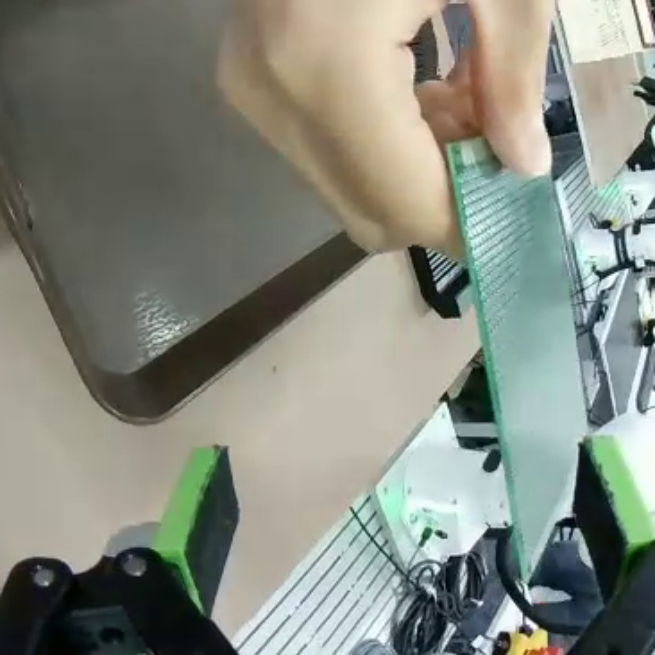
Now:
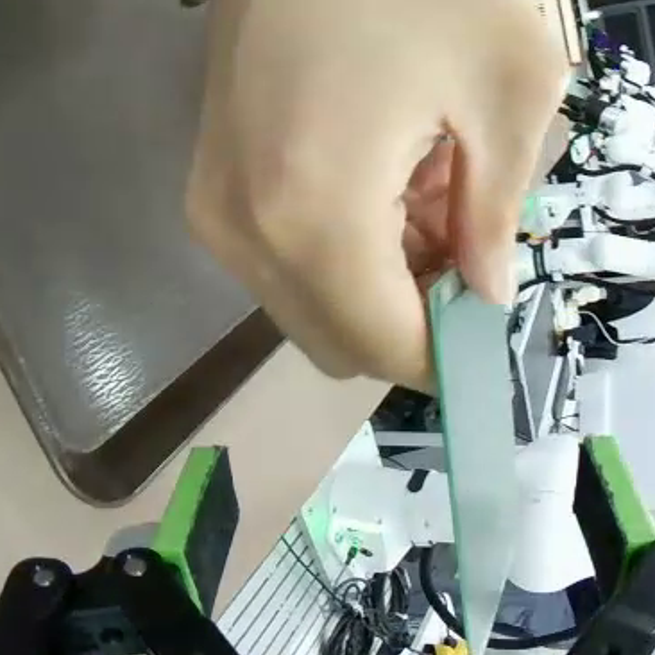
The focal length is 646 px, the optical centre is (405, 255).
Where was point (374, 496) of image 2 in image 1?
[449, 477]
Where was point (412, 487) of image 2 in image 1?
[487, 467]
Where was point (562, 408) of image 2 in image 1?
[647, 400]
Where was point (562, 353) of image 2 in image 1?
[648, 343]
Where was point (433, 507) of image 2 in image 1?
[510, 485]
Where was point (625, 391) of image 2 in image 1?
out of view
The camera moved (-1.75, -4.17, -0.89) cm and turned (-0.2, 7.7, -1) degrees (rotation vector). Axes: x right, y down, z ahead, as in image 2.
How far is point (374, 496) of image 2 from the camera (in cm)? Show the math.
In image 1: (449, 477)
Lens distortion: too large to triangulate
Depth ≈ 93.9 cm
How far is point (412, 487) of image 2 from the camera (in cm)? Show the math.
In image 1: (487, 467)
Lens distortion: too large to triangulate
Depth ≈ 93.6 cm
